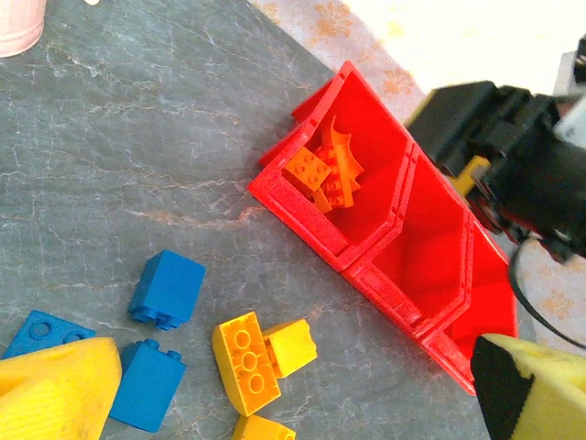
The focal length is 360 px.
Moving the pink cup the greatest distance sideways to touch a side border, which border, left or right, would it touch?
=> right
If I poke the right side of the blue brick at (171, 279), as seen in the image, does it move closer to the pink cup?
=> yes
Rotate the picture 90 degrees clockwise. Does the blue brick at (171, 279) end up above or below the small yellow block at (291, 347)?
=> above
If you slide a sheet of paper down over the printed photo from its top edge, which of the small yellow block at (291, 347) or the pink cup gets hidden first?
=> the pink cup
